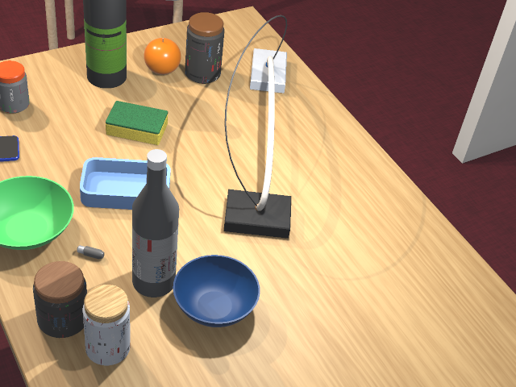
Out of the bowl near <32, 211> and the jar near <204, 47>, which is closer in? Return JSON. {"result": "bowl"}
Which is nearest the camera out of the spot at pixel <54, 309> and the spot at pixel <386, 86>? Return JSON. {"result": "spot at pixel <54, 309>"}
The spot at pixel <254, 299> — depth, in cm? A rough figure will do. Return JSON. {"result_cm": 144}
How far is the spot at pixel <263, 158> from me, looking through this camera, in cm? A rough figure will do. Return JSON. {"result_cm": 175}
Give the depth of the spot at pixel <118, 162> relative to the camera. Use cm. A rough figure will do. Return JSON. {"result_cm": 165}
